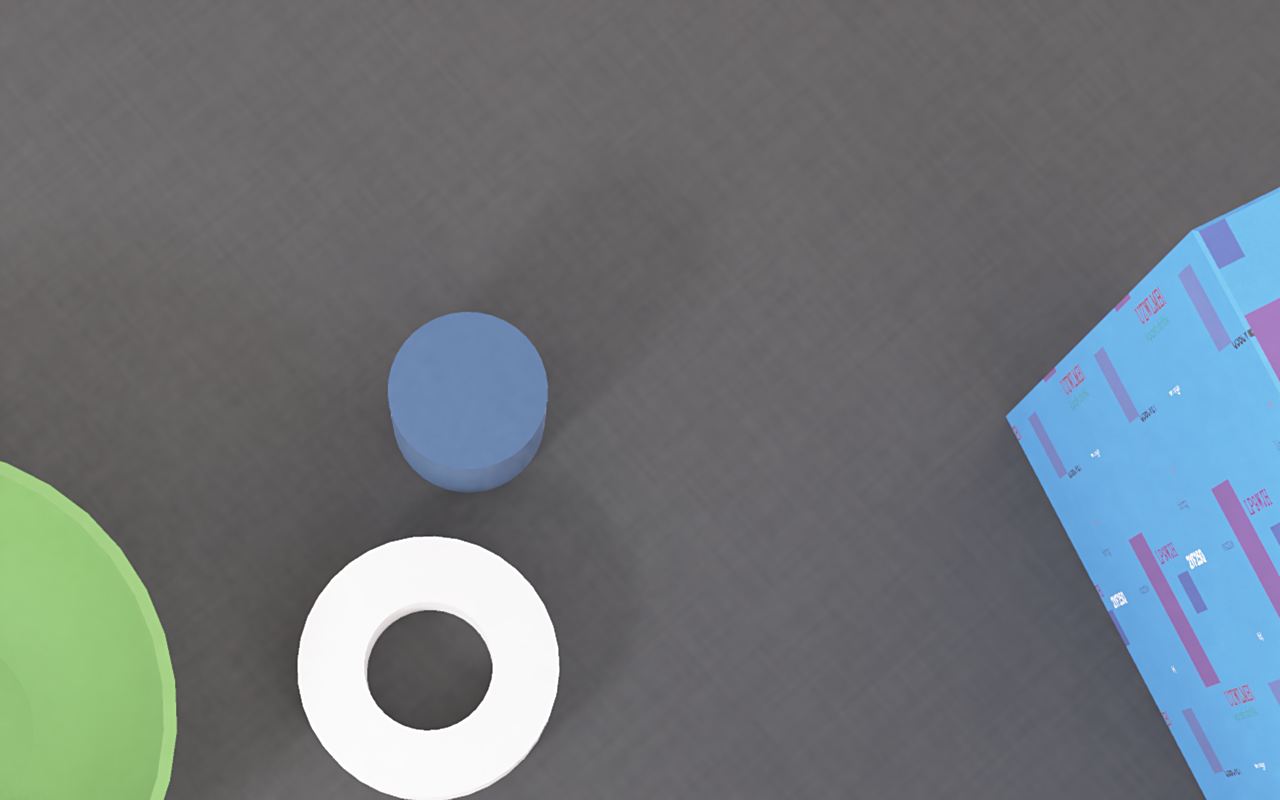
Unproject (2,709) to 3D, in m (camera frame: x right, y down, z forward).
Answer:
(-0.159, 0.077, 0.735)

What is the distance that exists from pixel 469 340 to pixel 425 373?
0.53 inches

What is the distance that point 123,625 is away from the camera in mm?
716

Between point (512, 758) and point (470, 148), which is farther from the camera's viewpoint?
point (470, 148)

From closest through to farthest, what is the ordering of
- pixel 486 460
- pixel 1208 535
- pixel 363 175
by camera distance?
pixel 1208 535 < pixel 486 460 < pixel 363 175

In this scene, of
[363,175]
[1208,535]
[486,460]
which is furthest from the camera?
[363,175]

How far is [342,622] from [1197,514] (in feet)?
0.70

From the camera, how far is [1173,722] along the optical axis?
74.5cm

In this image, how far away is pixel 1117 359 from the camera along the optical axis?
2.123 feet

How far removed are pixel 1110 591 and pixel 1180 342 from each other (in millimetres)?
157

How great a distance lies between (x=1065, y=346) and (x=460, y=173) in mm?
164

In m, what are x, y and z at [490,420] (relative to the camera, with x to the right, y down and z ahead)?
(-0.036, 0.005, 0.719)

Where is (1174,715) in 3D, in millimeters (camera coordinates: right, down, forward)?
(135, 79, 741)

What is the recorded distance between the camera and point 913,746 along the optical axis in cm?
74.9

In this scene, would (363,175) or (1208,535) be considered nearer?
(1208,535)

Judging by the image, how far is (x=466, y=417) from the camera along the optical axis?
0.72 metres

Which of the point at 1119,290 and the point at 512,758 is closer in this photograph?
the point at 512,758

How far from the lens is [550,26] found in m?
0.78

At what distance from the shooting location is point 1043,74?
2.567ft

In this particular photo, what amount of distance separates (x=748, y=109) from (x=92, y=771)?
0.24 m

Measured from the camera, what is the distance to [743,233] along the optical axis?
770 mm

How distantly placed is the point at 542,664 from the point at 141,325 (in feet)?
0.45

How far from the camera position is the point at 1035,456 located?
2.475 feet
